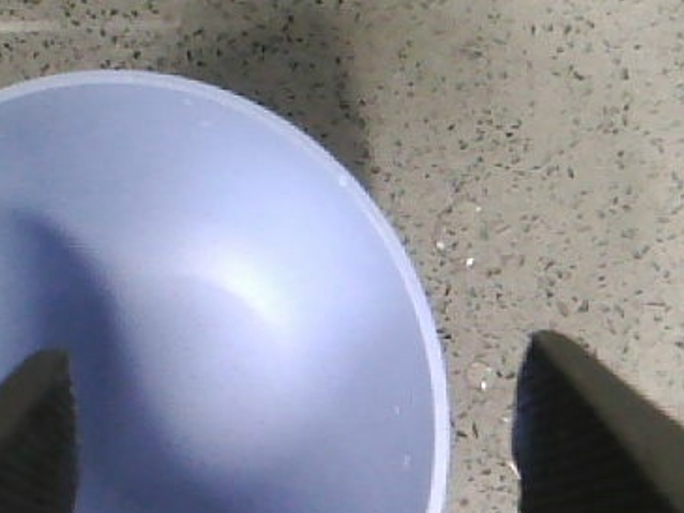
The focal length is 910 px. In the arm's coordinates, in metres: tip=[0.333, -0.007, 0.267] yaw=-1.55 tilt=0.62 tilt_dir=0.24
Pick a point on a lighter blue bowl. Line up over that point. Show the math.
Lighter blue bowl: at (147, 225)
Spot straight below the gripper: (369, 396)
Gap right in the image ≈ -0.062 m
Gap up in the image ≈ 0.047 m
Image right, in the arm's axes = (cos(yaw), sin(yaw)) = (cos(-1.55), sin(-1.55)) = (0.021, -1.000)
Image up, in the arm's axes = (-sin(yaw), cos(yaw)) = (1.000, 0.021)
Move = gap right × image right + gap up × image up = -0.062 × (0.021, -1.000) + 0.047 × (1.000, 0.021) = (0.046, 0.063) m
Target = tip + move = (0.333, -0.007) + (0.046, 0.063) = (0.379, 0.056) m
Length of the move = √(0.046² + 0.063²) = 0.078 m
Lined up already (within 0.02 m)? 0.078 ≥ 0.02, so no
